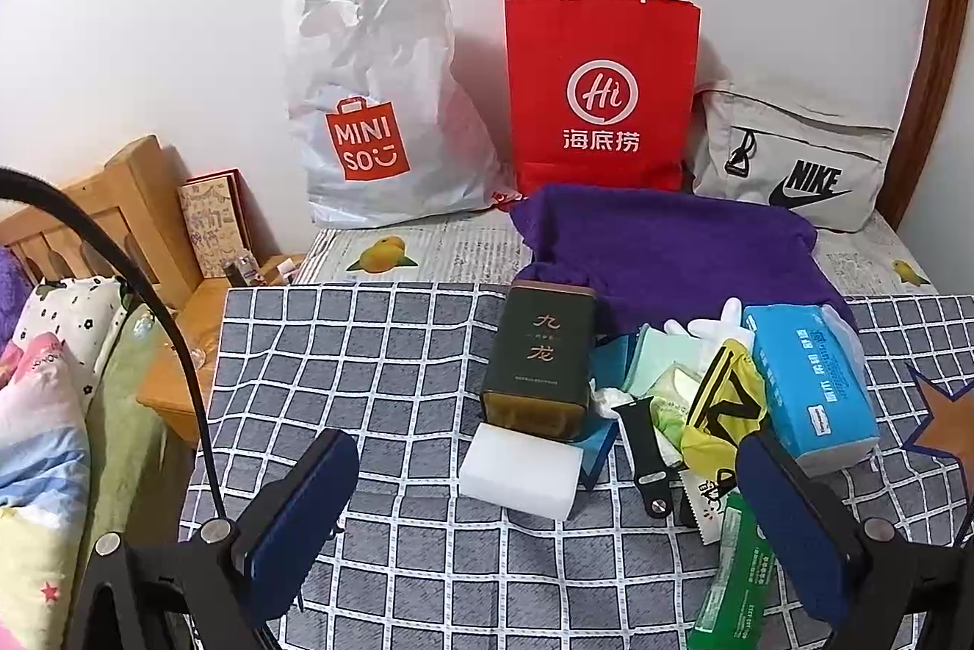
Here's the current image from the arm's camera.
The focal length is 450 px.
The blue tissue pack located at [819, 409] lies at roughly 0.307 m from the camera.
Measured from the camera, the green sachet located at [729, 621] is 0.240 m away.
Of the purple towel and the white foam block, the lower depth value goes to the white foam block.
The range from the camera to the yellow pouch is 0.327 m.
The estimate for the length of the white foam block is 0.081 m.
